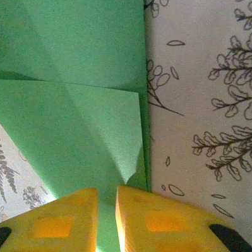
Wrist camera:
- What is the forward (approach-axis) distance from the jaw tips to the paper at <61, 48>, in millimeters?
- 22 mm
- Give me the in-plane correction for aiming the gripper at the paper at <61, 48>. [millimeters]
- left by 18 mm / up by 52 mm
